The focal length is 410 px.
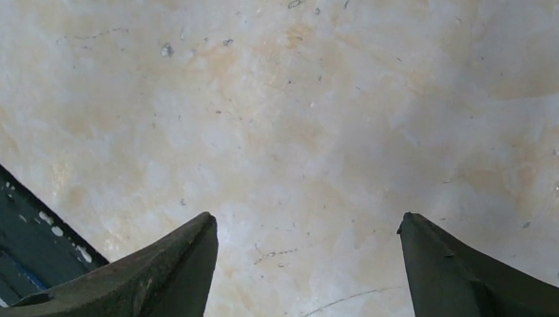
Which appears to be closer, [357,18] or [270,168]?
[357,18]

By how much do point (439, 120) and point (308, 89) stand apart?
0.211 ft

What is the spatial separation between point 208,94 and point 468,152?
139 mm

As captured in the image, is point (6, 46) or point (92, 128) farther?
point (6, 46)

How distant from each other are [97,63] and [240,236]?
0.472 feet

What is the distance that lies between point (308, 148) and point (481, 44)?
9.3 cm

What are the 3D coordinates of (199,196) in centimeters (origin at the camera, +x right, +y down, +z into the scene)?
(-4.7, 2.3, 25.2)

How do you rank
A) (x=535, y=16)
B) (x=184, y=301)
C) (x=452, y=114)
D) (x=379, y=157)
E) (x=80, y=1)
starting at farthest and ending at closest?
(x=80, y=1) > (x=379, y=157) > (x=452, y=114) > (x=535, y=16) > (x=184, y=301)

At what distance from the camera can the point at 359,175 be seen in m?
0.20

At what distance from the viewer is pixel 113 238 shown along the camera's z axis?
0.994 feet

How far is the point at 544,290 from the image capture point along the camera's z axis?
0.07 meters

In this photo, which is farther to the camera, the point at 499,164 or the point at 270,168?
the point at 270,168

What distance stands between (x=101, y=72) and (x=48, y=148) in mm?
86

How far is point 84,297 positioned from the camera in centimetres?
7.8

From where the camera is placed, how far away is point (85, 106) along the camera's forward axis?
28.9 centimetres

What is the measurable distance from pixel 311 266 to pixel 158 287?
136mm

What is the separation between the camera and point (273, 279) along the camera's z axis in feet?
0.78

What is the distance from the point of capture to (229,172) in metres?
0.24

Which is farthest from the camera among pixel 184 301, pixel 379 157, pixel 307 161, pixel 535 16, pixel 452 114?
pixel 307 161

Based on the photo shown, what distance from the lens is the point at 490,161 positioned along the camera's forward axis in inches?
6.46

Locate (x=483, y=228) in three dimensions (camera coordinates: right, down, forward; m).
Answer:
(0.089, 0.031, 0.171)

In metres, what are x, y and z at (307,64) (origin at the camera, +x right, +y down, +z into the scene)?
(0.014, -0.045, 0.198)

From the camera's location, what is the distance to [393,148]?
0.18m
